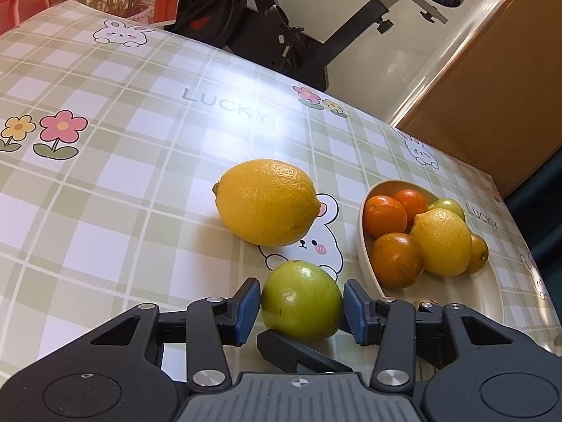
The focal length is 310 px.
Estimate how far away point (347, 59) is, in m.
1.17
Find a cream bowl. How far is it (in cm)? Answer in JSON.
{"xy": [365, 260], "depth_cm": 20.8}
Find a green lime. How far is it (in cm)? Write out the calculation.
Pixel: (302, 299)
Edges: (288, 336), (318, 266)
Span in the image = √((318 - 288)² + (336 - 266)²) = 76 px
Physical span ≈ 3.5 cm
Depth = focal length · physical span / span in the image = 310 · 3.5 / 76 = 14.3 cm
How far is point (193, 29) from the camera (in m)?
0.94
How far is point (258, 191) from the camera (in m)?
0.17
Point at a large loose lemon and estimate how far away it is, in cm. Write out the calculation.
Pixel: (267, 201)
Edges: (222, 220), (313, 185)
Span in the image = √((313 - 222)² + (220 - 185)²) = 97 px
Physical span ≈ 5.7 cm
Depth = focal length · physical span / span in the image = 310 · 5.7 / 97 = 18.2 cm
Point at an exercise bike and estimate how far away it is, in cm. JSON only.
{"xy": [258, 34], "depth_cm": 92.9}
